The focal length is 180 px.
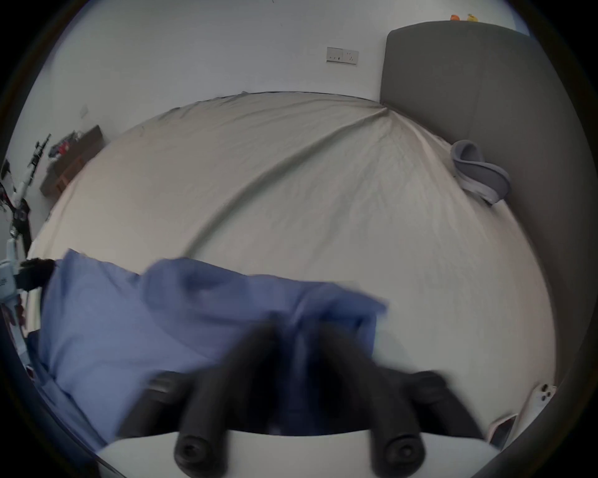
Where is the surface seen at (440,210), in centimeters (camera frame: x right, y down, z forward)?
(18.4, -3.7, 17.9)

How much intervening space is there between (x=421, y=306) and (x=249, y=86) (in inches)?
47.36

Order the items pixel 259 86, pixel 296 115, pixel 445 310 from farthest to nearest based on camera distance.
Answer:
pixel 259 86 → pixel 296 115 → pixel 445 310

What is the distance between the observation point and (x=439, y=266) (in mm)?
131

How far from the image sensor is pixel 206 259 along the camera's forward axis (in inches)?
5.44

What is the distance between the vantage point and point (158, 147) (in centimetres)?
32.8

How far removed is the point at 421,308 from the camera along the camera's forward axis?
11.0 centimetres

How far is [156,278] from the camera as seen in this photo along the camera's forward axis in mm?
117

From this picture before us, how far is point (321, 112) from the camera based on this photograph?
42.0 centimetres

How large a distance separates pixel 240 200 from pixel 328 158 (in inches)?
5.60

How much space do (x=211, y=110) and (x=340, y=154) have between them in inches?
25.48

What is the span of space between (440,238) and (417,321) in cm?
10.1

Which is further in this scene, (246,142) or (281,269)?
(246,142)

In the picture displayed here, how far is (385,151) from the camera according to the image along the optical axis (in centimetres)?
26.9

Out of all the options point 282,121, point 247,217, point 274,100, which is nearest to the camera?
point 247,217

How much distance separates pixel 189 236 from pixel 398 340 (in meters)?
0.20

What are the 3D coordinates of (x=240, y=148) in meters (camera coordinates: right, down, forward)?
(-0.099, -0.154, 0.263)

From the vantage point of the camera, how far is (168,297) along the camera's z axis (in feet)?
0.36

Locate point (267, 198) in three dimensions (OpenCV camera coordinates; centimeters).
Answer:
(-3.3, -4.4, 18.3)

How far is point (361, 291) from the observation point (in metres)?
0.12

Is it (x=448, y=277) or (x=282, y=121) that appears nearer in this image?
(x=448, y=277)

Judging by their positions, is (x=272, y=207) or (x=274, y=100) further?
(x=274, y=100)

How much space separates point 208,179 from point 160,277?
14.4cm
